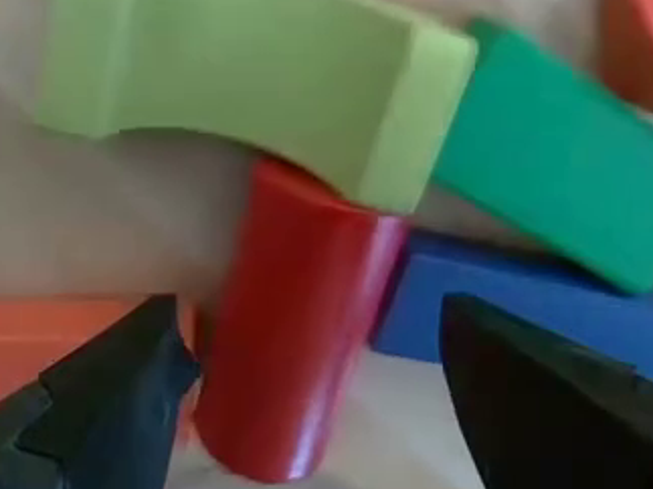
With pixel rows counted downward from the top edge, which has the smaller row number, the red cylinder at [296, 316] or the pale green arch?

the pale green arch

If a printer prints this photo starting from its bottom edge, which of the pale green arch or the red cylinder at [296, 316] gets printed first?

the red cylinder

